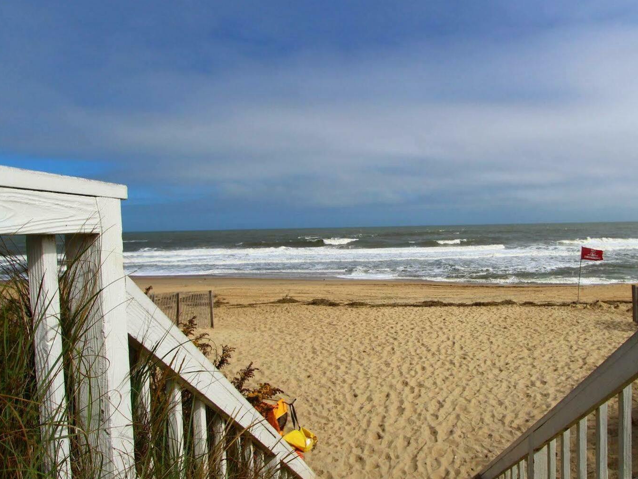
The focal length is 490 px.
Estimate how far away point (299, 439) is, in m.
4.48
